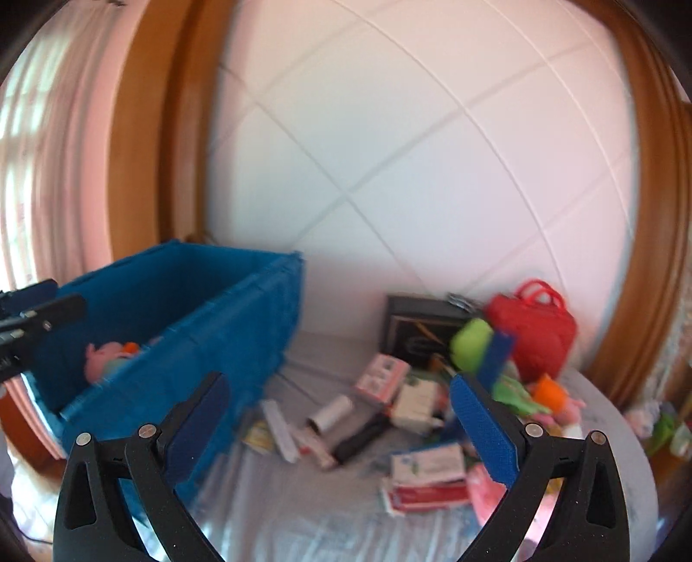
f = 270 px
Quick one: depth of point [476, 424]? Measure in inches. 3.2 inches.
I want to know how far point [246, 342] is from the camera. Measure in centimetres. 39.2 centimetres.
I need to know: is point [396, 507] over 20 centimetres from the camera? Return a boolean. True
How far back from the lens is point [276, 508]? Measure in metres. 0.329 metres.
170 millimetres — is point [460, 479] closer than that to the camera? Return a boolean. False
